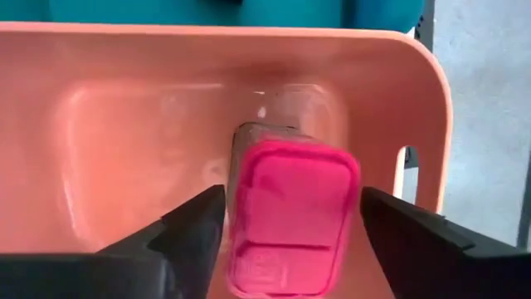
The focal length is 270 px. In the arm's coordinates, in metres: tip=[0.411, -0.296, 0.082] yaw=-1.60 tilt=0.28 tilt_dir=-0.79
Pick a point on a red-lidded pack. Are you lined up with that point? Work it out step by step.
Red-lidded pack: pixel (289, 207)
Going straight down, the gripper lands at: (293, 196)
Error right in the picture ≈ -0.004 m
Error up in the picture ≈ -0.001 m
Picture right, in the arm's axes = (cos(yaw), sin(yaw)) = (cos(-1.60), sin(-1.60)) = (-0.029, -1.000)
Picture up, in the arm's axes = (-sin(yaw), cos(yaw)) = (1.000, -0.029)
Move = error right × picture right + error up × picture up = -0.004 × (-0.029, -1.000) + (-0.001) × (1.000, -0.029) = (-0.001, 0.004) m
Goal = tip + move = (0.411, -0.296) + (-0.001, 0.004) = (0.410, -0.292) m
Length of the move = √((-0.001)² + 0.004²) = 0.004 m
Lined up (within 0.02 m)? 0.004 < 0.02, so yes
